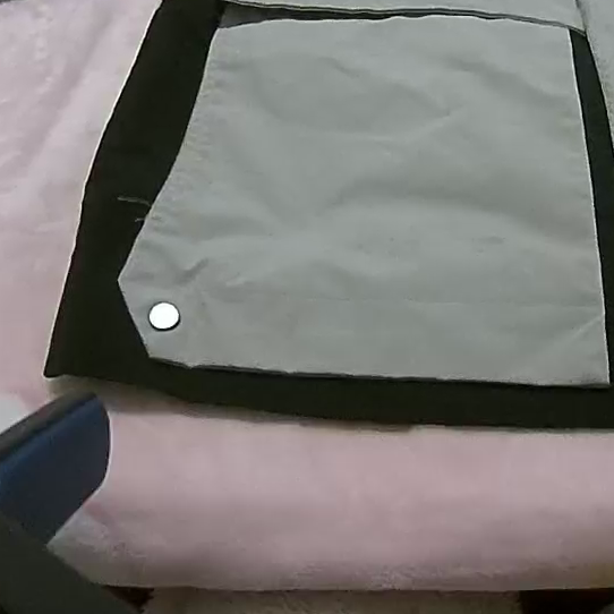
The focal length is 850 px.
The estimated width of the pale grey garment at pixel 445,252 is 183 millimetres.
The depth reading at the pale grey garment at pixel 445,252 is 329 millimetres.
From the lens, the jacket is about 392 millimetres away.
